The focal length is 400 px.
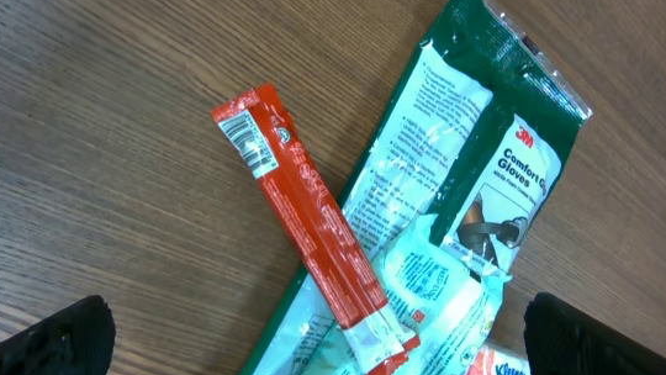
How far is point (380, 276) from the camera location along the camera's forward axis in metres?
0.205

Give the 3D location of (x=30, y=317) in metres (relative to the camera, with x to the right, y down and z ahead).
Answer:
(-0.132, 0.057, 0.171)

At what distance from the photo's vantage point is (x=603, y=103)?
292 mm

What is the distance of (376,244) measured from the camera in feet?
0.705

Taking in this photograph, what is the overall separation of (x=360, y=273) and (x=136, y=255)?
10.6cm

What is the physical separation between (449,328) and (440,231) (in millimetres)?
53

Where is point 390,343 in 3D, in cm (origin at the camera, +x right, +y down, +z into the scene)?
(2.7, 7.5, 19.5)

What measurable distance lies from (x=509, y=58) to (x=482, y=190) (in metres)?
0.081

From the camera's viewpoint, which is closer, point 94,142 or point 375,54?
point 94,142

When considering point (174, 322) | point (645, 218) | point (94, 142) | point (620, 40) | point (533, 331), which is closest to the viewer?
point (533, 331)

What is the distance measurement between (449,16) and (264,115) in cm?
11.9

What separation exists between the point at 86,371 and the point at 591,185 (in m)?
0.327

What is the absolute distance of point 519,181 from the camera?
0.809 feet

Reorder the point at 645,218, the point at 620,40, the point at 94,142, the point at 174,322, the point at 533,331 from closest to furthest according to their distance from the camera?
the point at 533,331 < the point at 94,142 < the point at 174,322 < the point at 620,40 < the point at 645,218

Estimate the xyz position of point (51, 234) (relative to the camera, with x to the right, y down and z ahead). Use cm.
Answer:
(-12.2, 2.1, 16.9)

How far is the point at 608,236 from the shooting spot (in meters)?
0.314

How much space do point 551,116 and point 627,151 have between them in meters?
0.103

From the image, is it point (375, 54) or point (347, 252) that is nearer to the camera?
point (347, 252)

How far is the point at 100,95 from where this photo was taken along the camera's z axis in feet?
0.555

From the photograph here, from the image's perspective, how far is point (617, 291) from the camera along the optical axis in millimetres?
326

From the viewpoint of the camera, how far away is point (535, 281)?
0.288 metres

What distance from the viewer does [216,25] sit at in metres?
0.184

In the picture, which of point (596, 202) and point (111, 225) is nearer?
point (111, 225)
